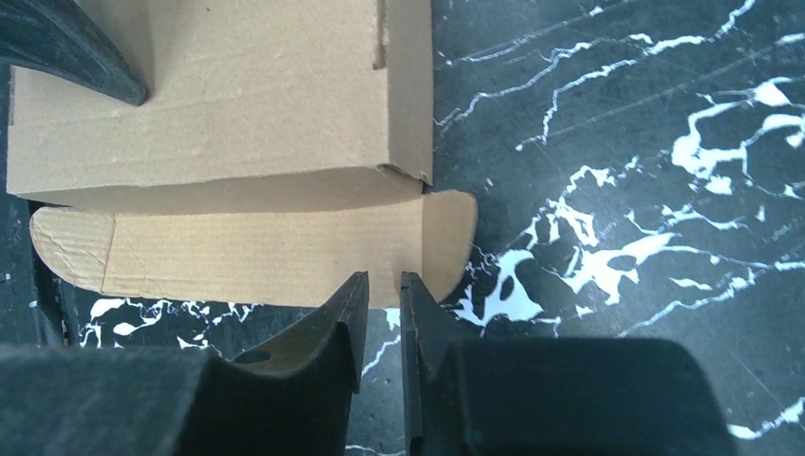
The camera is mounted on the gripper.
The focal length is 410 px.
Prompt: which way does the cardboard at <275, 258> move in the image to get to the box at <238, 187>, up or down?
(A) up
(B) down
Response: A

Prompt: If we want the gripper farther from the cardboard at <275, 258>, do we nudge it right or left?
(A) right
(B) left
Response: A

Prompt: If a person nudged the box at <238, 187> into line with the gripper, toward which side of the image would they nudge it?
(A) left
(B) right
Response: B

